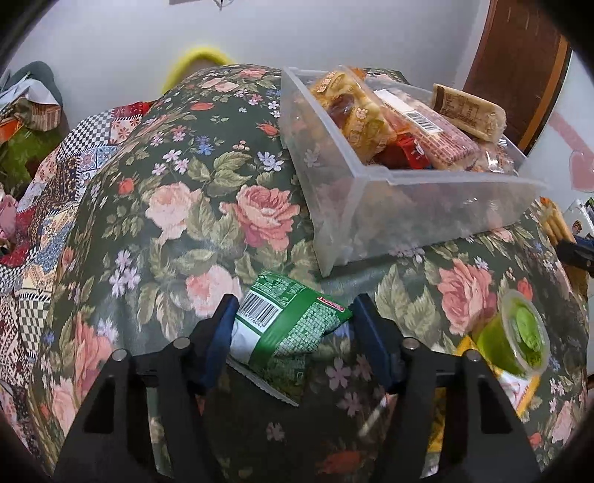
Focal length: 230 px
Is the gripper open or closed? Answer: The gripper is open, with its two fingers apart.
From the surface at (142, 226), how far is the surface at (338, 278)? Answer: ~5.3 in
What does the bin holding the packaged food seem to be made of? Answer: Translucent plastic
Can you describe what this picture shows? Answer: A black two-fingered gripper is around a green packet on a dark flowery cloth, with a see-through bin of packaged food behind it and a small green cup to the right.
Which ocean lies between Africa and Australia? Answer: The Indian Ocean
